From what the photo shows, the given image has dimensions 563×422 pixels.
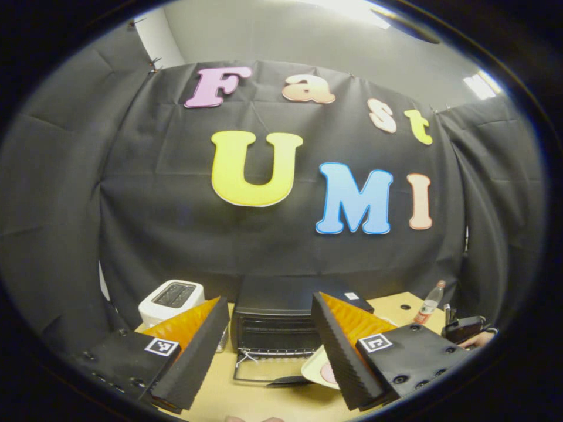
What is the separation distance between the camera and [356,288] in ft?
2.372

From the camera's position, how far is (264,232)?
0.674 meters

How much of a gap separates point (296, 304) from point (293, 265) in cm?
29.5

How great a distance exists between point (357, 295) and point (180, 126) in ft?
3.078

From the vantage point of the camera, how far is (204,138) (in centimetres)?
64.3

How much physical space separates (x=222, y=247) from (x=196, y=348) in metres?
0.623

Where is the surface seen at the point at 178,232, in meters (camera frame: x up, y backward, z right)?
(-0.091, -0.631, -0.389)

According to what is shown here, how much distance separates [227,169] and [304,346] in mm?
711

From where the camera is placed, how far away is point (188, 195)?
634 mm

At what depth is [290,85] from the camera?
69.2 centimetres

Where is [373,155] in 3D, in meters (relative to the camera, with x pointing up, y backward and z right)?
(0.277, -0.725, 0.412)

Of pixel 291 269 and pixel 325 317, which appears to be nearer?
pixel 325 317

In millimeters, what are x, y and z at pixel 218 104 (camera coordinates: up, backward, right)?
(529, -658, -261)

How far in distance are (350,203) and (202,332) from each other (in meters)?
0.718

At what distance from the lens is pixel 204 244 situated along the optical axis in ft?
2.120

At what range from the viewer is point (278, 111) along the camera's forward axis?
681 millimetres

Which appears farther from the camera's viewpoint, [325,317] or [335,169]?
[335,169]

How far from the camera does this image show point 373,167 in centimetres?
72.5

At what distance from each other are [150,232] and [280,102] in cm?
82.5

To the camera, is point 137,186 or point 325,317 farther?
point 137,186

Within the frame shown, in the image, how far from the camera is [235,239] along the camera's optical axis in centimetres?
66.1
